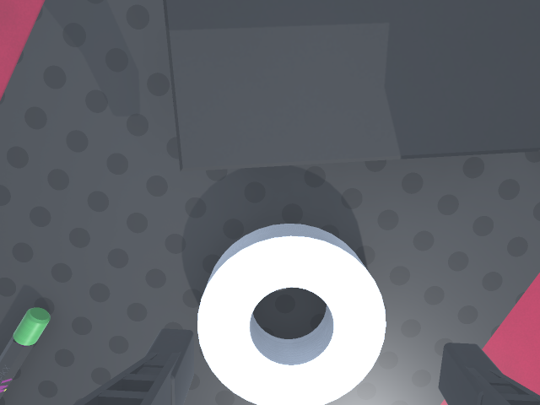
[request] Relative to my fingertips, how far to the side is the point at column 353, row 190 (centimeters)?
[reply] 1.9 centimeters to the right
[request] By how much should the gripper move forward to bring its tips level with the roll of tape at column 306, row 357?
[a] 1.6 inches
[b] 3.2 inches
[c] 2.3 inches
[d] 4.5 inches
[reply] a
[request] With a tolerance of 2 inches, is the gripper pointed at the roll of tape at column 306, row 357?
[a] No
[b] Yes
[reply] b
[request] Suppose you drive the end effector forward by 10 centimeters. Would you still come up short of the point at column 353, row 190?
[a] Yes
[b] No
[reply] b
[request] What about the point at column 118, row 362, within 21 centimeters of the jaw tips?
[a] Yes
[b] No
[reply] a
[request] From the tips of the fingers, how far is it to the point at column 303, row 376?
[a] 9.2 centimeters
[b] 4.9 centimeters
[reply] b
